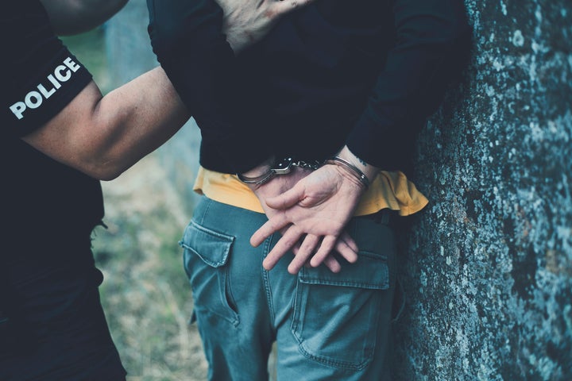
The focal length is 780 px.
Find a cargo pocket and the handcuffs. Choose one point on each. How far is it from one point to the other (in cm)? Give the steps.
Cargo pocket: at (341, 311), depth ≈ 103.0 cm
Handcuffs: at (303, 164), depth ≈ 103.9 cm
Gap in the image plane ≈ 20.0 cm
Depth gap = 103.9 - 103.0 = 0.9 cm
Distance = √(gap in the image plane² + depth gap²) = √(20.0² + 0.9²) = 20.0 cm
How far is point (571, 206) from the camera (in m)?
0.847
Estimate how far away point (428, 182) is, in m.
1.094
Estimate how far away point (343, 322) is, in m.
1.031
